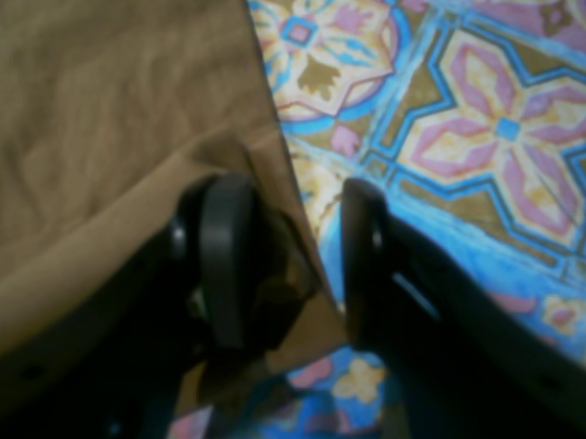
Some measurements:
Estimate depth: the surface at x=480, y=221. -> I'd estimate 14.3 centimeters.
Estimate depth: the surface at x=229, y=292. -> I'd estimate 8.5 centimeters.
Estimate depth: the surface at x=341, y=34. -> I'd estimate 16.6 centimeters.
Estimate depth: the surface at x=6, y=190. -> I'd estimate 13.8 centimeters.
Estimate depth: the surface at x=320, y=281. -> I'd estimate 12.2 centimeters.
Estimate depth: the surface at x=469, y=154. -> I'd estimate 15.1 centimeters.
